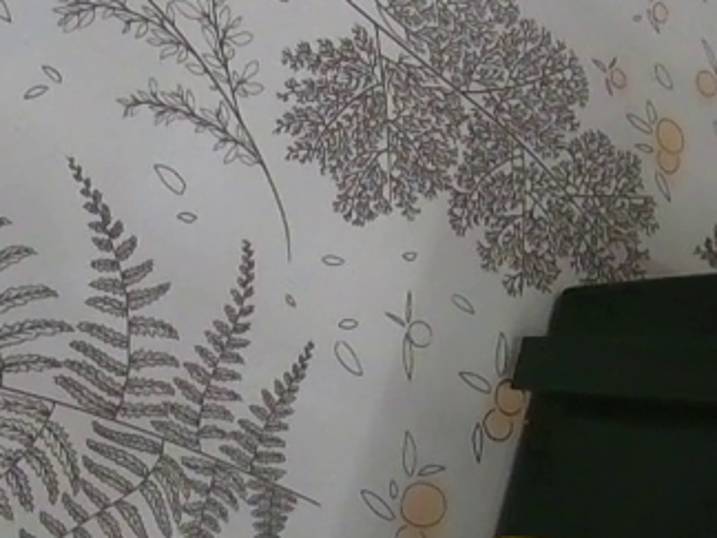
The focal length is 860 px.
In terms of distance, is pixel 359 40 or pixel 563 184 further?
pixel 563 184

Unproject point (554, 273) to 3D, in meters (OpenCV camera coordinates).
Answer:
(0.052, 0.001, 0.241)

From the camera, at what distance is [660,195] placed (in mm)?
263

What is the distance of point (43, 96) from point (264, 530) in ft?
0.35

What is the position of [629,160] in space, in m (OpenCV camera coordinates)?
(0.077, -0.031, 0.258)

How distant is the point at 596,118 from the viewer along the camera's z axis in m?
0.25

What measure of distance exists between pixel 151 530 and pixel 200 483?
1.4 centimetres

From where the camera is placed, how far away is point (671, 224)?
26.4 centimetres

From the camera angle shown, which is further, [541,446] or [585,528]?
[541,446]

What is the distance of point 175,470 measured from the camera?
18.5cm

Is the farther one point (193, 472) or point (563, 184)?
point (563, 184)

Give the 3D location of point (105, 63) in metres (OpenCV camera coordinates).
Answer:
(-0.056, -0.045, 0.185)

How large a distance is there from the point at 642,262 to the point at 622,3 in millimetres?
76

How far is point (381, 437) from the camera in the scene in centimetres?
21.0

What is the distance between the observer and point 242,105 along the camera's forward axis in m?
0.20

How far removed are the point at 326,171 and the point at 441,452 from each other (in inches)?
2.96

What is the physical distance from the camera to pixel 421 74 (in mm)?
225

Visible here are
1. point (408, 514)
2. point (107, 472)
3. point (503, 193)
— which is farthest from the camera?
point (503, 193)

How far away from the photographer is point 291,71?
0.21m

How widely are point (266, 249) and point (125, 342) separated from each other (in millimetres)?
40

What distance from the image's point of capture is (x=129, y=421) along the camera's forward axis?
0.18 m

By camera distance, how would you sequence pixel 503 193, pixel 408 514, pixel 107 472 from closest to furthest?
pixel 107 472, pixel 408 514, pixel 503 193

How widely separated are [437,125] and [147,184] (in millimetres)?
79
